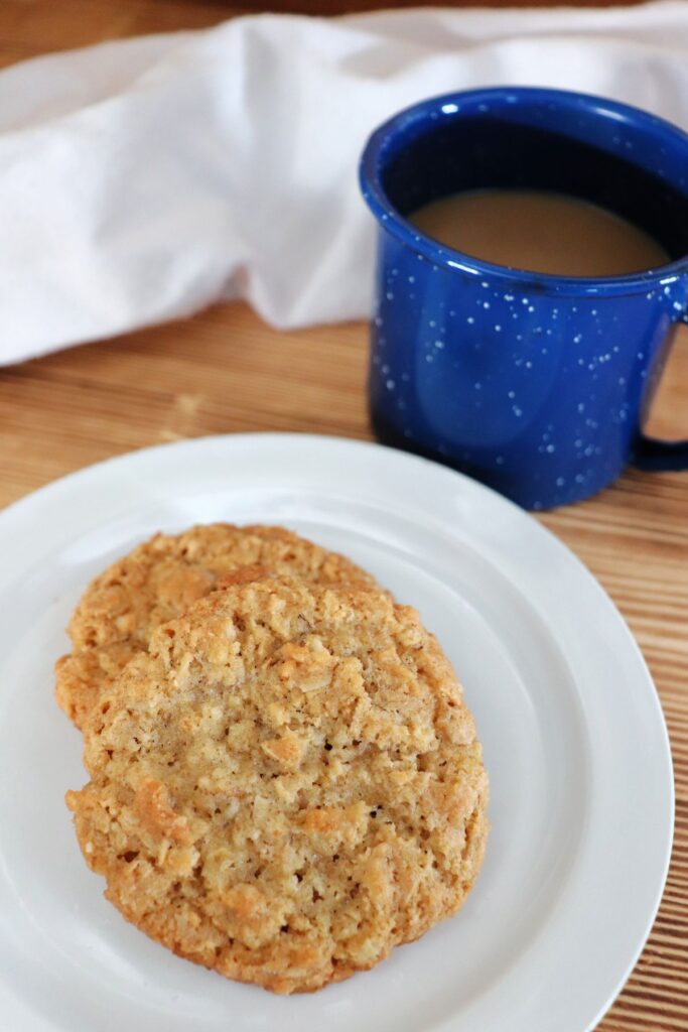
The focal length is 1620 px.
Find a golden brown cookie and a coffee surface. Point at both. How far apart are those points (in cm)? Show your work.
Golden brown cookie: at (284, 782), depth ≈ 35.8 cm
Coffee surface: at (541, 233), depth ≈ 45.0 cm
Gap across the image ≈ 15.4 cm
Depth gap = 45.0 − 35.8 = 9.2 cm
Distance = √(gap across the image² + depth gap²) = √(15.4² + 9.2²) = 17.9 cm
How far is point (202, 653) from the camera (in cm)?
37.0
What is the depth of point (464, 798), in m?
0.361
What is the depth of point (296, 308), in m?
0.507
